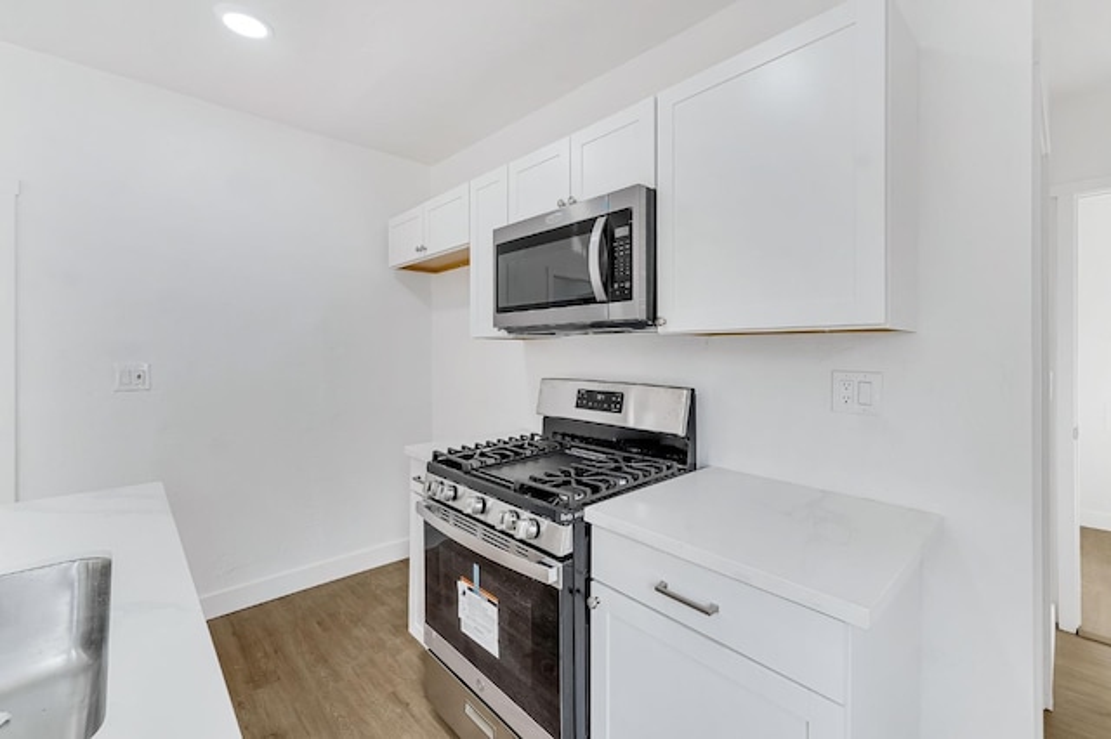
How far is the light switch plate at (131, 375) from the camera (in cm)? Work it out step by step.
Edges: (115, 378), (151, 378)
True size ≈ 16.7 cm
Size in pixels = 151 − 115 = 36 px
Focal length ≈ 520 px
Distance from the camera = focal length × true size / size in pixels = 520 × 16.7 / 36 = 241.2 cm
